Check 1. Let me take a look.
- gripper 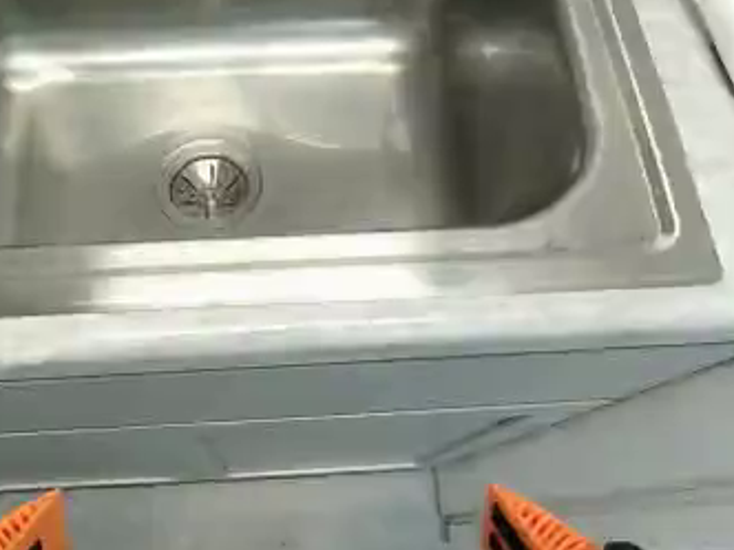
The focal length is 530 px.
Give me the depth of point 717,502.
About 0.448 metres.

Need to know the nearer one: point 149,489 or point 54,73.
Point 54,73.

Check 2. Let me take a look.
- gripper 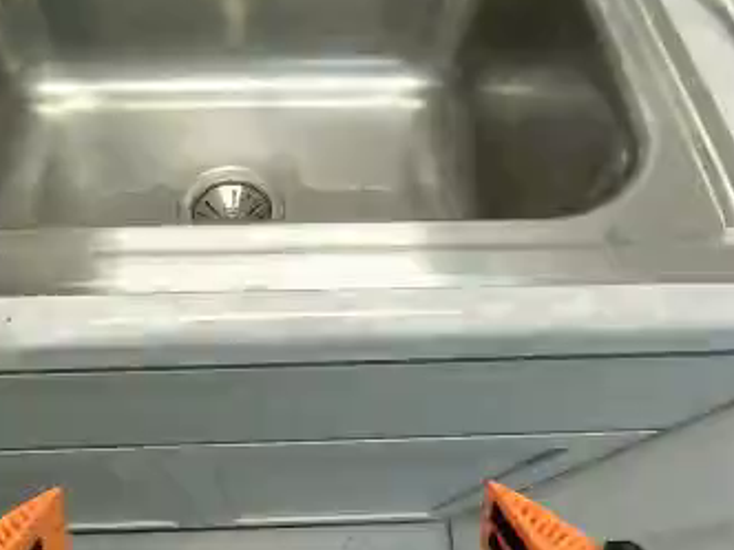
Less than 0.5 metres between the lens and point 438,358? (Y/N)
Y.

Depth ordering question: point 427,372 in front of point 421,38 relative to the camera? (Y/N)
Y.

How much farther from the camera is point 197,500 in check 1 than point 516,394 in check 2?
0.625 metres.

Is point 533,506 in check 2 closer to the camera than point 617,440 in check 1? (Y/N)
Y.

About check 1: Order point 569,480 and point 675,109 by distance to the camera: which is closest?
Point 675,109.

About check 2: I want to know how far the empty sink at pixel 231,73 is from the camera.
About 0.629 metres.

